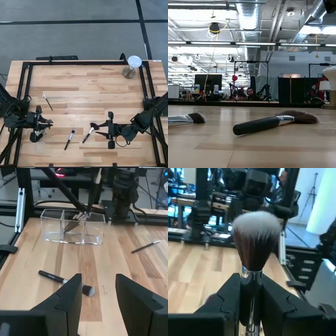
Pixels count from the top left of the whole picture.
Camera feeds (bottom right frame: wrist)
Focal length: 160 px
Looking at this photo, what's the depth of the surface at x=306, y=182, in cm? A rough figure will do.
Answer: 446 cm
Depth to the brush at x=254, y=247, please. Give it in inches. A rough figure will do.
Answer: 3 in
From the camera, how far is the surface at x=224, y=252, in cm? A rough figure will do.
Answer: 70 cm
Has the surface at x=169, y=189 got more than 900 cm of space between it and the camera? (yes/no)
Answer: No
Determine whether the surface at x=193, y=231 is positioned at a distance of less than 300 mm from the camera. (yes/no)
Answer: No
